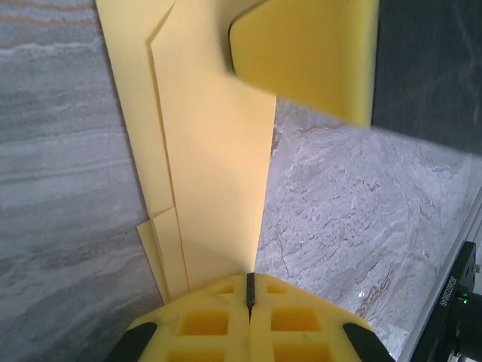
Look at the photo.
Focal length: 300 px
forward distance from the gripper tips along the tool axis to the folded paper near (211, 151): 9 mm
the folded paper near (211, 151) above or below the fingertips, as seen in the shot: above
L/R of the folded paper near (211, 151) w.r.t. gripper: left
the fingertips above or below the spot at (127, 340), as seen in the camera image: above
